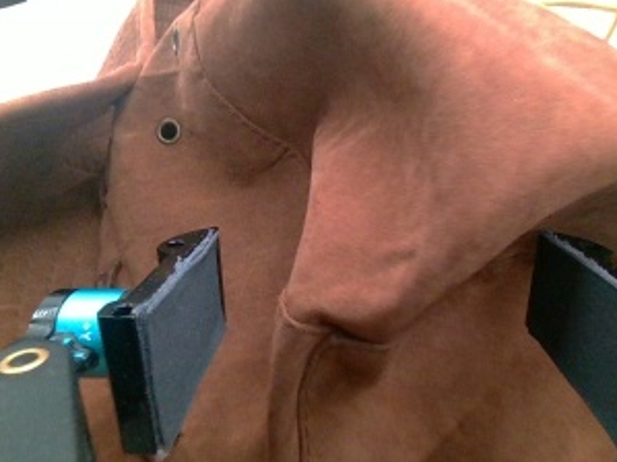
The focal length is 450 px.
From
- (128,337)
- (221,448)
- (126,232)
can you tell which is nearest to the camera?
(128,337)

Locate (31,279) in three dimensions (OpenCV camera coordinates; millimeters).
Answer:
(-85, 15, 142)

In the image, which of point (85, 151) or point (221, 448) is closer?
point (221, 448)

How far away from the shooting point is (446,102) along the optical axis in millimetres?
83

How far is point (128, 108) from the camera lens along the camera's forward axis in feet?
0.483

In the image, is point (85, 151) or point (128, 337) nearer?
point (128, 337)

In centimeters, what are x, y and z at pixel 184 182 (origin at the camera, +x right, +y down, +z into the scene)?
(-3.8, -1.5, 14.2)

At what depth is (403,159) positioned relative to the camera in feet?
0.298

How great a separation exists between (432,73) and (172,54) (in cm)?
9.1

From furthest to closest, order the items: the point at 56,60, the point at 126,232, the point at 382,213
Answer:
the point at 56,60 → the point at 126,232 → the point at 382,213

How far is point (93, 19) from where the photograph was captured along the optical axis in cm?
34.7

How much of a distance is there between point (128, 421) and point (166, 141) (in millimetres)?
96

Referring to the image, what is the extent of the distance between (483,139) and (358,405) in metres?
0.065

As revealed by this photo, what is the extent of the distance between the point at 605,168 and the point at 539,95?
0.016 m

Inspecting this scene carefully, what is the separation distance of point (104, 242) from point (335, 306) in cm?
9.8

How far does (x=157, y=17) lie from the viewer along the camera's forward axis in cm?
16.9

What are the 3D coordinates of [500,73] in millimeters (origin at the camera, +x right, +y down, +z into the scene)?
(35, -29, 80)

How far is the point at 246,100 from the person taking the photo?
0.417 feet

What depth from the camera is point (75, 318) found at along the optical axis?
3.02 inches

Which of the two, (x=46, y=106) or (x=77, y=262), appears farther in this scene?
(x=77, y=262)

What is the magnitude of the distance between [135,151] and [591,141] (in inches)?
4.99

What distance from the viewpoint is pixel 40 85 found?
0.284 m

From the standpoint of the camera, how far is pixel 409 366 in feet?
0.354
